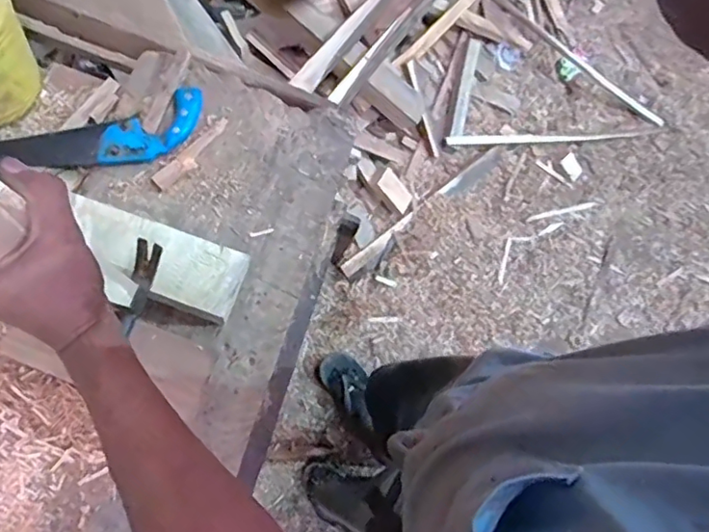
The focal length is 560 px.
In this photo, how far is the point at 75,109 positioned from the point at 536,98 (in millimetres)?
1485

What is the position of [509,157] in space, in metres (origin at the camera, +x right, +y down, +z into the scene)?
(0.448, -0.326, 1.790)

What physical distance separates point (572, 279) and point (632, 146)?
50.5cm

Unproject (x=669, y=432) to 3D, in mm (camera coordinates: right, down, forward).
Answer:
(137, 75, 276)

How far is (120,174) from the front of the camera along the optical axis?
0.785m

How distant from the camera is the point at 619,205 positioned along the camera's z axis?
73.00 inches

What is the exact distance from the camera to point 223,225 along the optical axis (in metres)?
0.795

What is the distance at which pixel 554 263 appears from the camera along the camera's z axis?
5.734 feet

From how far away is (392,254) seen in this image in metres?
1.593

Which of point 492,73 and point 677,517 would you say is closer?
point 677,517

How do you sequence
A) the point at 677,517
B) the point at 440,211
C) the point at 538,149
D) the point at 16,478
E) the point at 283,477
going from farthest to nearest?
1. the point at 538,149
2. the point at 440,211
3. the point at 283,477
4. the point at 16,478
5. the point at 677,517

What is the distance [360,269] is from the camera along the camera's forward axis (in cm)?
156.6

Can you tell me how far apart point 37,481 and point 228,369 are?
10.85 inches

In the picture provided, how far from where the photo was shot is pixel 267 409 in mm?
1088

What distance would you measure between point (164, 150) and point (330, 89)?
729mm

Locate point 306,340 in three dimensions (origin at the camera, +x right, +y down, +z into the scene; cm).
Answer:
(-13.6, 20.0, 149.1)

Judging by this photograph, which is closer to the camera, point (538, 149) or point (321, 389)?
point (321, 389)

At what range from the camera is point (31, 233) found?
0.315 meters

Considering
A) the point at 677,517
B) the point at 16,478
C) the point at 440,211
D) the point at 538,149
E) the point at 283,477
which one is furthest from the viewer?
the point at 538,149

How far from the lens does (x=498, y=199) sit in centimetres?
176.9

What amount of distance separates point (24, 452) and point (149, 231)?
0.320m

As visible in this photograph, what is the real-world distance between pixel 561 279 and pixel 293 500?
982 millimetres
